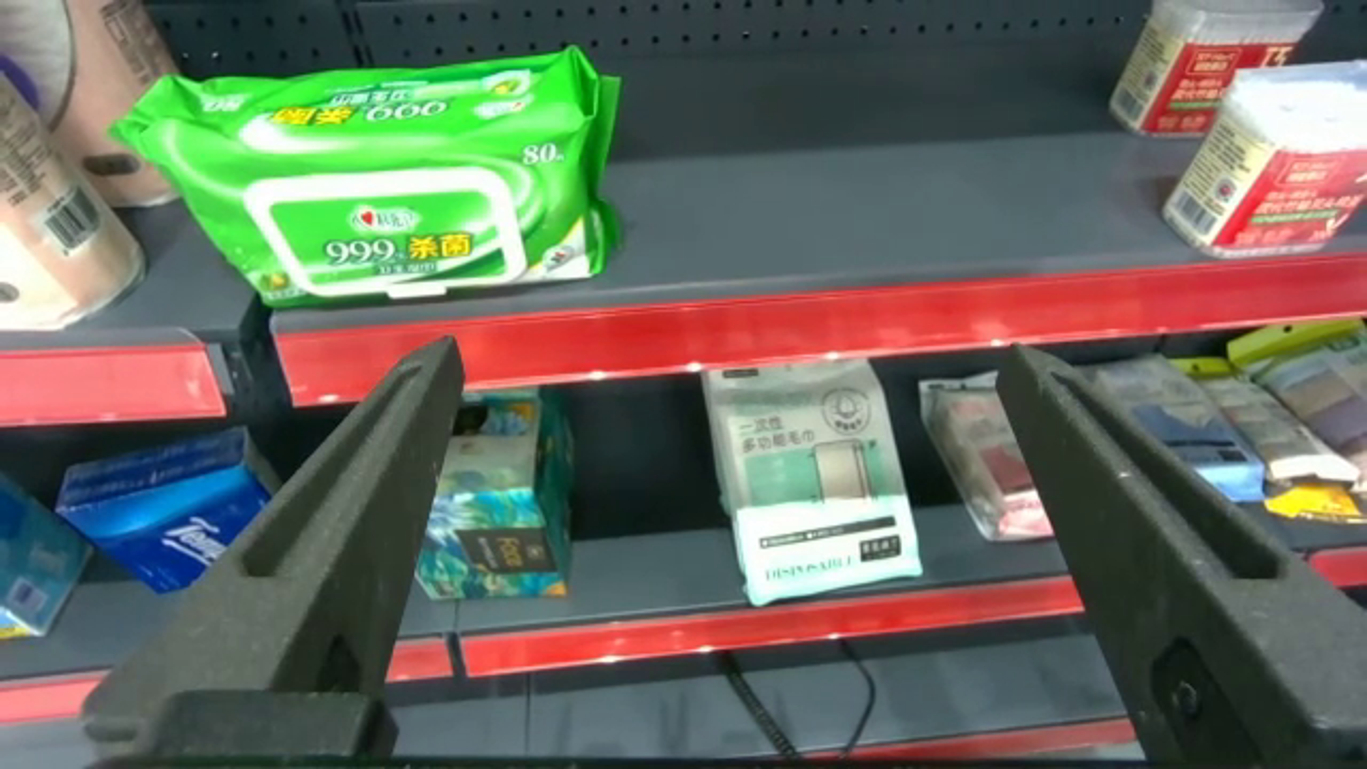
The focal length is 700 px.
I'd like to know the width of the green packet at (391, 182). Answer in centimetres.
10.6 centimeters.

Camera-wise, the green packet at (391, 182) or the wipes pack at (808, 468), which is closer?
The green packet.

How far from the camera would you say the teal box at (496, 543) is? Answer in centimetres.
62.1 centimeters.

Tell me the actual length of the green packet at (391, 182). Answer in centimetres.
18.9 centimeters.

